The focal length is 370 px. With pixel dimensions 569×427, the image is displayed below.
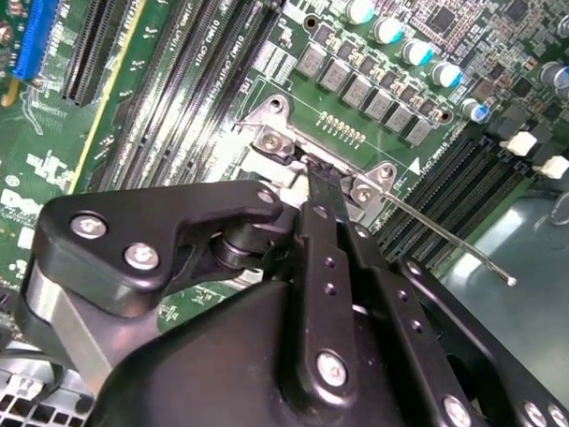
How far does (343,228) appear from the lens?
125 mm

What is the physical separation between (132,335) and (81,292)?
12 mm

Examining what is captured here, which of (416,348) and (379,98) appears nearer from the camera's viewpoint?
(416,348)

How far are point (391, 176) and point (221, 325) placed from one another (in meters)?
0.12

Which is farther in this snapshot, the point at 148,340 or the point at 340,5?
the point at 340,5

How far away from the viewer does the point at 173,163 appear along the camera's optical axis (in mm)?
157

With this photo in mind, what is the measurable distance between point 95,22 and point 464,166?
153 millimetres

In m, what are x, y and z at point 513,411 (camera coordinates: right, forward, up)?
(0.050, 0.079, -0.043)

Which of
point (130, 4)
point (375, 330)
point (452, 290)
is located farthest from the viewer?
point (452, 290)

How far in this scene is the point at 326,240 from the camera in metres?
0.11

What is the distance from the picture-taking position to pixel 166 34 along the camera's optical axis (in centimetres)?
13.1

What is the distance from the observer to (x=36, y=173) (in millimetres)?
160

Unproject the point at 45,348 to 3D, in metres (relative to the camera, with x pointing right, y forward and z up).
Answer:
(-0.051, 0.079, -0.029)

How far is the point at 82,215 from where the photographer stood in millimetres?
73

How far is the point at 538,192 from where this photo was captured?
0.540 ft

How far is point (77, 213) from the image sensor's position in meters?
0.07

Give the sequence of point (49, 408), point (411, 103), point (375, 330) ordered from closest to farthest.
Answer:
point (375, 330) → point (411, 103) → point (49, 408)

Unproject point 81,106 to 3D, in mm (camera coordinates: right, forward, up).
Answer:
(-75, 137, 40)

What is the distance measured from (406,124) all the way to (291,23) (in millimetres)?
59

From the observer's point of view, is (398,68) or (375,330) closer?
(375,330)

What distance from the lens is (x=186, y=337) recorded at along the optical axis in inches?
2.52

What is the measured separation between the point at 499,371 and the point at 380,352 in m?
0.03

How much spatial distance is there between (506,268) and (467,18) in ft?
0.35
